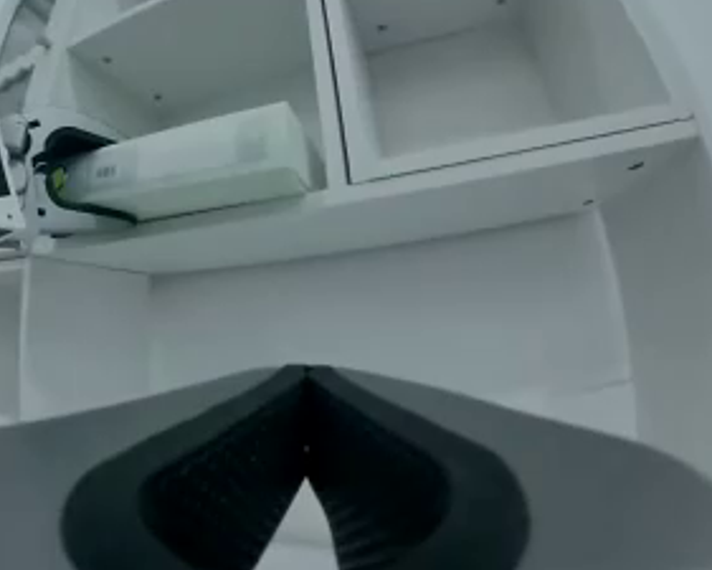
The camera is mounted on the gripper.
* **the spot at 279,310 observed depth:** 55.2 cm
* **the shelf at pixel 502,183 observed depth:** 29.1 cm
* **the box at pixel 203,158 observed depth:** 27.3 cm
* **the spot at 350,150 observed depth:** 29.4 cm
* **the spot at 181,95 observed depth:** 57.1 cm
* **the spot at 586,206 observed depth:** 44.3 cm
